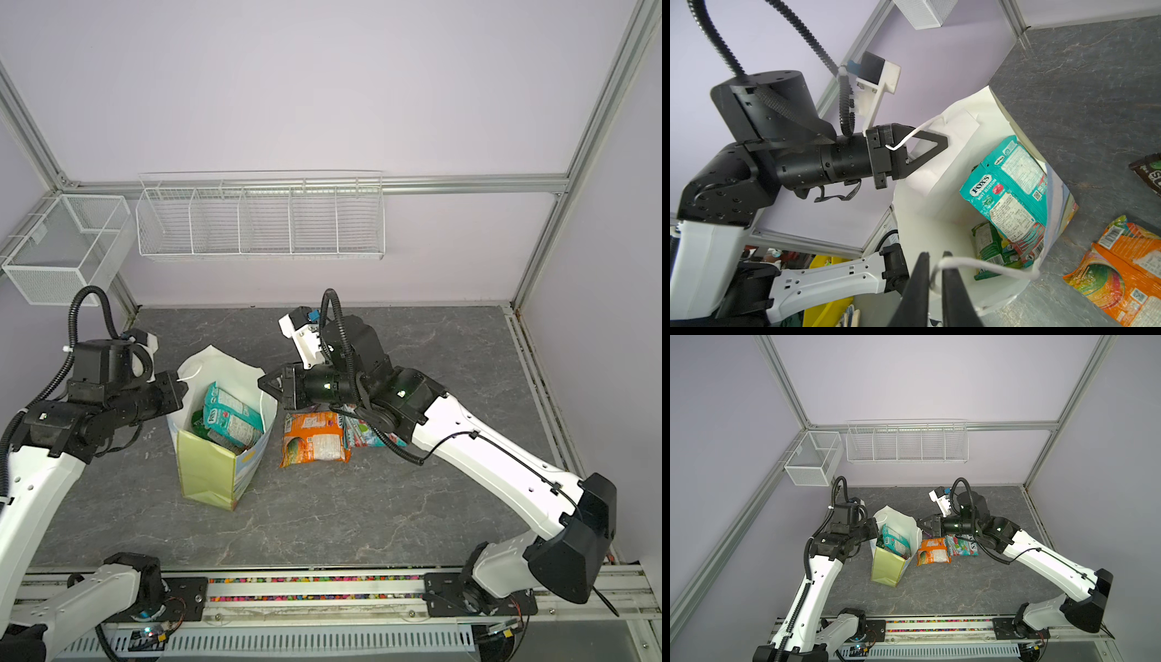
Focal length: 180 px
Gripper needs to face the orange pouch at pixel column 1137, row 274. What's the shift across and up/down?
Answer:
Shift 10.3 in to the right and 5.6 in down.
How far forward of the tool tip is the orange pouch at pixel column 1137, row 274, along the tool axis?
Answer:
3.5 in or so.
